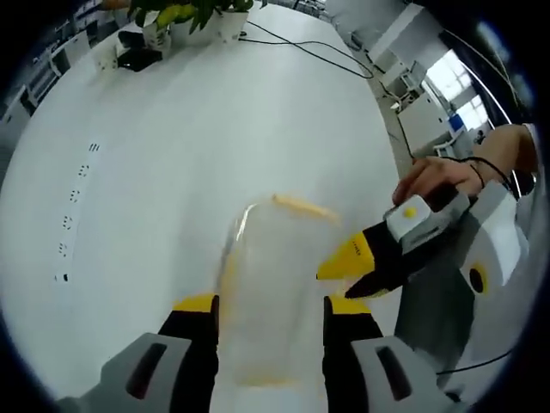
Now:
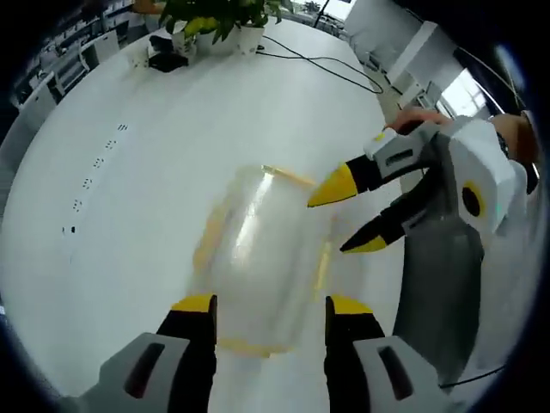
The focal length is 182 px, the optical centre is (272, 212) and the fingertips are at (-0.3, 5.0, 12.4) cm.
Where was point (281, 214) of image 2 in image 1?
[285, 245]
